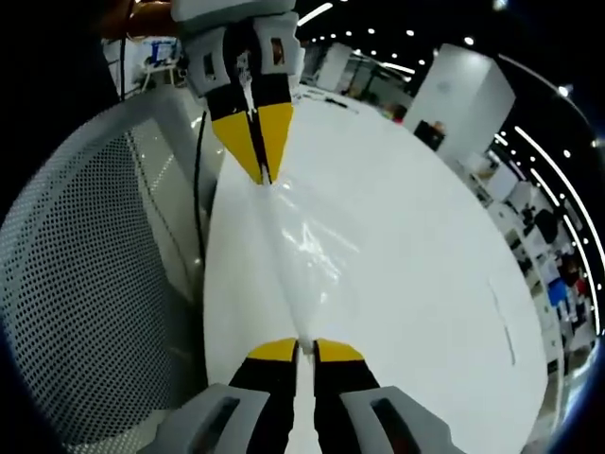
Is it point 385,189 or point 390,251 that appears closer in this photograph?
point 390,251

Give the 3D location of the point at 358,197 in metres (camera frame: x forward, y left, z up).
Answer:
(0.341, -0.098, 0.078)

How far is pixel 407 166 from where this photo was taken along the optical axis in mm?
567

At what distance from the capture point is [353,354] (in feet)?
0.273

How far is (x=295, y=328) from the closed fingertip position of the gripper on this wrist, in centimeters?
5.6

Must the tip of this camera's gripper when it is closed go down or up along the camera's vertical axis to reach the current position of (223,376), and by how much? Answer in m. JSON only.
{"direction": "down", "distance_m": 0.057}

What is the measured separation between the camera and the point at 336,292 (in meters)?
0.211

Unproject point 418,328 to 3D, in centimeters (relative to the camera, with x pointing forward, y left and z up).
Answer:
(20.7, -14.6, -11.2)

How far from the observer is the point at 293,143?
1.339ft

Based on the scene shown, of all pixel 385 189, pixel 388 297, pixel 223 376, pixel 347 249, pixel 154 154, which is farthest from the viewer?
pixel 385 189

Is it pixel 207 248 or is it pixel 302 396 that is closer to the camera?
pixel 302 396

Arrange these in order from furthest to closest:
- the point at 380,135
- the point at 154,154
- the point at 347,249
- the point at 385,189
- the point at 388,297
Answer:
1. the point at 380,135
2. the point at 385,189
3. the point at 347,249
4. the point at 388,297
5. the point at 154,154

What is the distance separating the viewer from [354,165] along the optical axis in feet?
1.400

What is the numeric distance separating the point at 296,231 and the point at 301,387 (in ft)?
0.579

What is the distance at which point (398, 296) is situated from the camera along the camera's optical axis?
0.231 metres

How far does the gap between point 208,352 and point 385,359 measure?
0.573 feet

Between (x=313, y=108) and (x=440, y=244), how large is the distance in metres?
0.699

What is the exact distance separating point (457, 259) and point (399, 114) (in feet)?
9.780

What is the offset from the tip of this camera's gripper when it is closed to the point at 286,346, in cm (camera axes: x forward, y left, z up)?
(-3.5, 2.0, 0.1)

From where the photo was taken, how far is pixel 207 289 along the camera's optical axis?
171 millimetres

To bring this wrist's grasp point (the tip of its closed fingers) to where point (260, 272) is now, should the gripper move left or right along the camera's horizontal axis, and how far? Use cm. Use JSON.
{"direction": "left", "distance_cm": 5.5}

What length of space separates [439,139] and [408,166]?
6.527ft

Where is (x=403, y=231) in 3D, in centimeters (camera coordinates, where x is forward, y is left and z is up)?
(32.2, -17.5, 1.7)

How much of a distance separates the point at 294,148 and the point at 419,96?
2.707 m

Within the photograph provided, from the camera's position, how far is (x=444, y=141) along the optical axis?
1.772 metres

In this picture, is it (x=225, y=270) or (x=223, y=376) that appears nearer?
(x=223, y=376)

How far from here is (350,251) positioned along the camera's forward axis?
0.833ft
